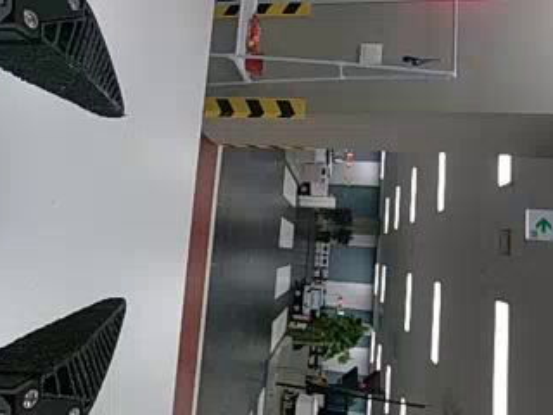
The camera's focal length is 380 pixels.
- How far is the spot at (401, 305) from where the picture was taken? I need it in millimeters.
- 9812 mm
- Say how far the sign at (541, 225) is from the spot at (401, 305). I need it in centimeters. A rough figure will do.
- 754 cm
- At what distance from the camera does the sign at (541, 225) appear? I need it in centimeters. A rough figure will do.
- 278 cm
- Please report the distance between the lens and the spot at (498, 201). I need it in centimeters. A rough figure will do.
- 405 cm
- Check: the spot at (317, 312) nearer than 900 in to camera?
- yes
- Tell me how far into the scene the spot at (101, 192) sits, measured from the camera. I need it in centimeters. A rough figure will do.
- 38 cm
